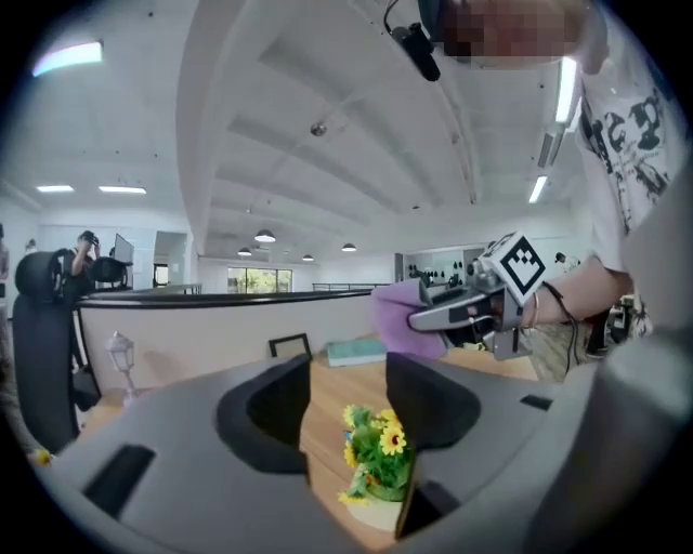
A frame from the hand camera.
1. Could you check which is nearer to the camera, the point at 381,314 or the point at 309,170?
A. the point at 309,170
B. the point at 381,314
B
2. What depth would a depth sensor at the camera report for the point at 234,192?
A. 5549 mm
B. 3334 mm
B
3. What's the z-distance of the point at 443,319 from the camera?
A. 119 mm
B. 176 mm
B
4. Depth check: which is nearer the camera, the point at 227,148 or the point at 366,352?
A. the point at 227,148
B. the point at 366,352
B
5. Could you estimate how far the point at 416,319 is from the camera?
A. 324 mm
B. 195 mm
B
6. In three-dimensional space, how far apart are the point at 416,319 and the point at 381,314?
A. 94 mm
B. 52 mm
B
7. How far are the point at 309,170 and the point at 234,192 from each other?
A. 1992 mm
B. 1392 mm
A
